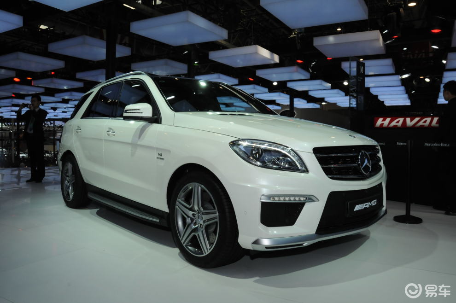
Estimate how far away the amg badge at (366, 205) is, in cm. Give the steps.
Edges: (353, 209), (377, 202)
Real size ≈ 18.4 cm
Apparent size = √((377 - 353)² + (209 - 202)²) = 25 px
Focal length ≈ 340 px
Depth = focal length · real size / apparent size = 340 · 18.4 / 25 = 250.2 cm
